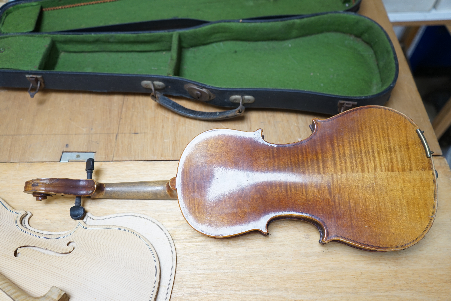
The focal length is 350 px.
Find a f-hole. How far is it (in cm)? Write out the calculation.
Location: (46, 250)
Opposite edges: (14, 251), (75, 249)
Apparent size = √((75 - 14)² + (251 - 249)²) = 61 px
Real size ≈ 7.7 cm
Depth = focal length · real size / apparent size = 350 · 7.7 / 61 = 44.2 cm
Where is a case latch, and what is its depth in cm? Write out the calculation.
Location: (199, 92)
Opposite edges: (183, 86), (213, 98)
Apparent size = √((213 - 183)² + (98 - 86)²) = 32 px
Real size ≈ 4.9 cm
Depth = focal length · real size / apparent size = 350 · 4.9 / 32 = 53.6 cm
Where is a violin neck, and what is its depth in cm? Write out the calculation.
Location: (135, 190)
Opposite edges: (90, 196), (174, 190)
Apparent size = √((174 - 90)² + (196 - 190)²) = 84 px
Real size ≈ 11.1 cm
Depth = focal length · real size / apparent size = 350 · 11.1 / 84 = 46.2 cm
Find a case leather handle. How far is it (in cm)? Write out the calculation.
Location: (197, 113)
Opposite edges: (152, 98), (241, 114)
Apparent size = √((241 - 152)² + (114 - 98)²) = 90 px
Real size ≈ 13.8 cm
Depth = focal length · real size / apparent size = 350 · 13.8 / 90 = 53.7 cm
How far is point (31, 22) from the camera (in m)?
0.62
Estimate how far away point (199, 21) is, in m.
0.63
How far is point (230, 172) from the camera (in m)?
0.44
